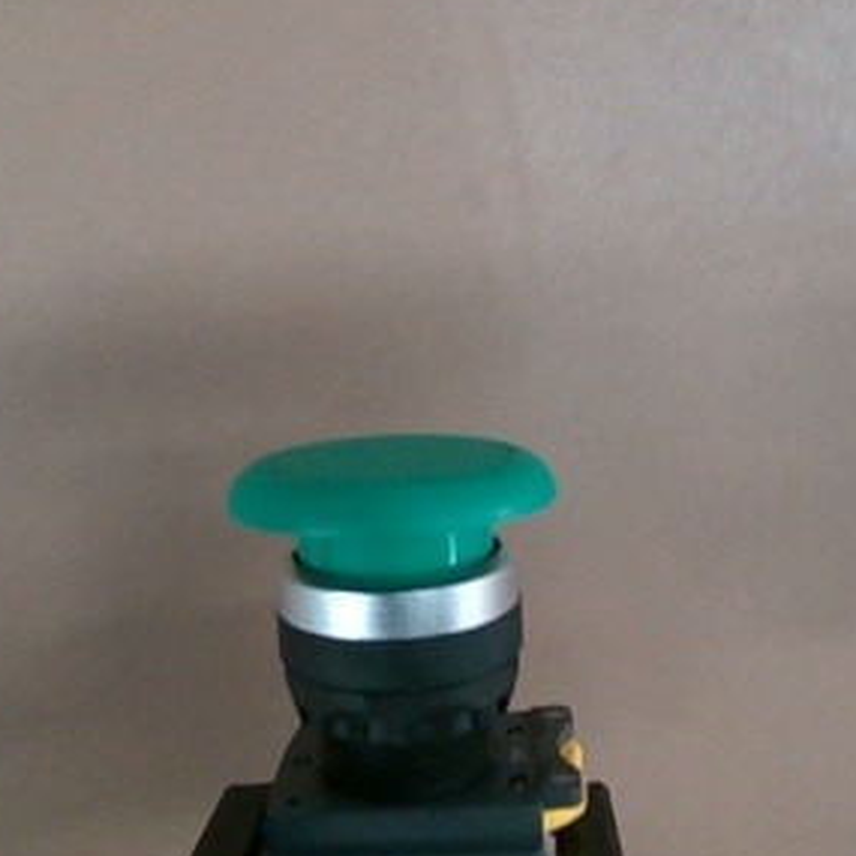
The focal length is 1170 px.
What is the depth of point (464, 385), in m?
0.268
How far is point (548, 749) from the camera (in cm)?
15.0
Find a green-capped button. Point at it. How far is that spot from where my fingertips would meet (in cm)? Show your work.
Where the fingertips would meet: pixel (413, 845), depth ≈ 16.4 cm
Green-capped button: pixel (400, 509), depth ≈ 13.2 cm
Ahead = object depth - fingertip depth = 13.2 - 16.4 = -3.2 cm
Right of the fingertips ≈ 0.1 cm
Down from the fingertips ≈ -5.0 cm
Straight-line distance = √(ahead² + right² + down²) = √((-3.2)² + 0.1² + (-5.0)²) = 5.9 cm
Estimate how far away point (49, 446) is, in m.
0.270
